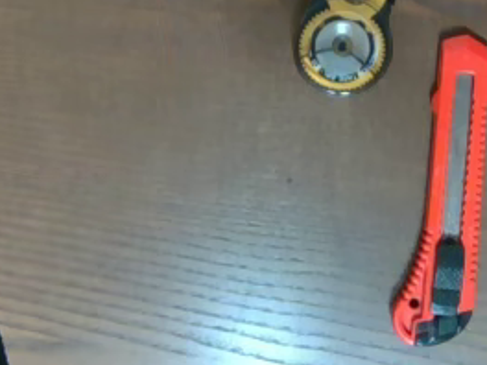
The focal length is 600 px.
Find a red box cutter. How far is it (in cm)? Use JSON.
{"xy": [436, 294], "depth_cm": 28.2}
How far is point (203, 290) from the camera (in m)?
0.30
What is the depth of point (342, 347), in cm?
29.7
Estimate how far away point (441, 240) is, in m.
0.28
